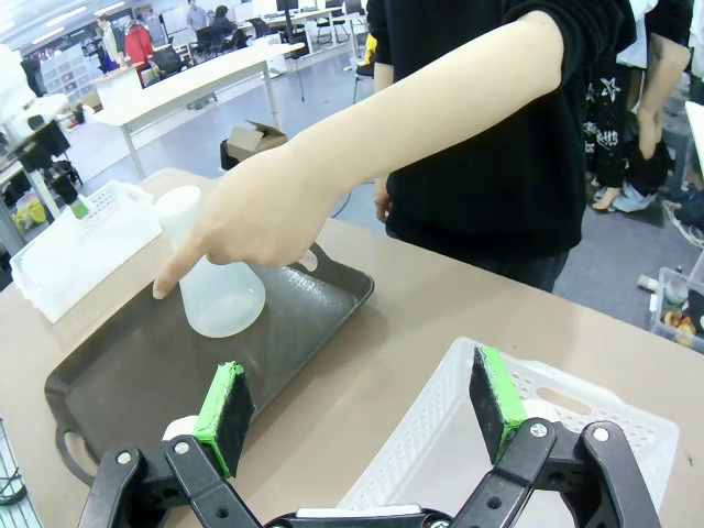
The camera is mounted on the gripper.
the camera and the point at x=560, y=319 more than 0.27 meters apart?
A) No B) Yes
B
